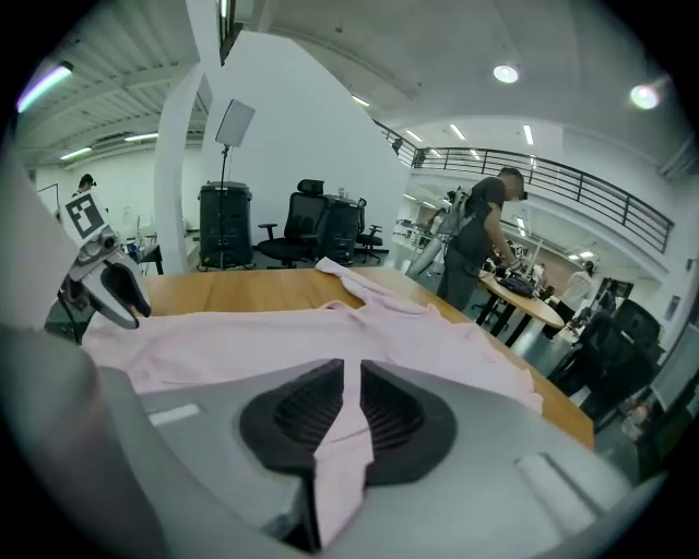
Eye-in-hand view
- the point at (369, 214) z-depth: 3.39 m.
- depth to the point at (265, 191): 2.14 m.
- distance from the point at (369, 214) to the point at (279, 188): 1.90 m.
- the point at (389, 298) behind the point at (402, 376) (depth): 0.41 m.
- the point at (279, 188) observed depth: 2.23 m.
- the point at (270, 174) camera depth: 2.06 m.
